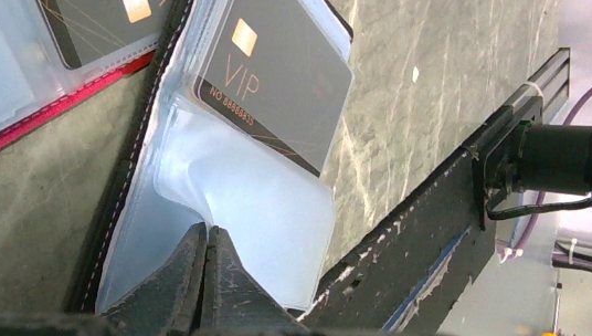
Prompt: Any idea how far point (456,127) is from the dark card located at (274,66), in mm?
Response: roughly 242 millimetres

Prompt: Any idea how far point (296,140) is from point (178,155), in mm?
Response: roughly 59 millimetres

Prompt: Any idea how far point (144,230) is from point (427,22), in mm?
Response: roughly 244 millimetres

Prompt: Any idea how far point (289,248) is from point (351,132), in mm?
Response: roughly 86 millimetres

Prompt: Depth estimate for point (351,132), please. I need it in mm.
Response: roughly 252 millimetres

Prompt: At what distance from the camera does point (144,230) appear, in mm?
Response: roughly 140 millimetres

Prompt: Give me the depth of the dark card located at (274,66). I need it in mm.
Response: roughly 172 millimetres

Prompt: What's farther from the viewpoint: point (456,127) or point (178,155)?
Response: point (456,127)

